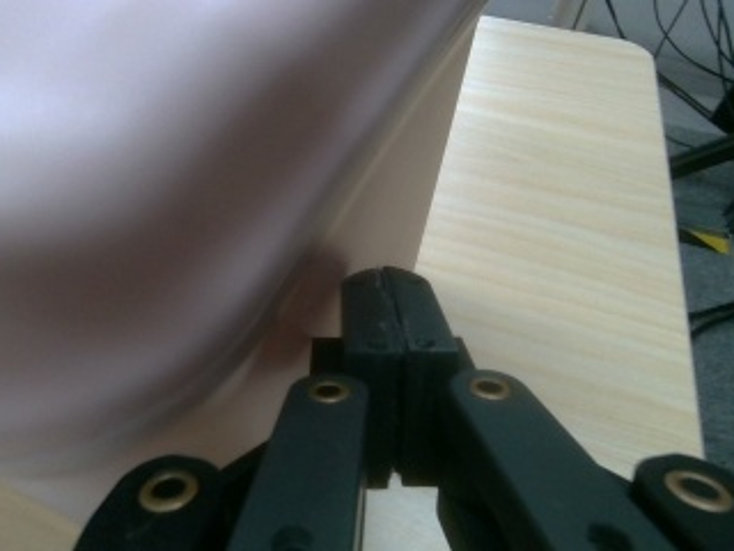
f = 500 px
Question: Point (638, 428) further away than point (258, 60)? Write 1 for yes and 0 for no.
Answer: 1

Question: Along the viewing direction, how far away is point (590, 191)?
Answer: 0.272 meters

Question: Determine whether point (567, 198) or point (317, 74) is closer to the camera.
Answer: point (317, 74)

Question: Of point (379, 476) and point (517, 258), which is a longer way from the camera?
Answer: point (517, 258)

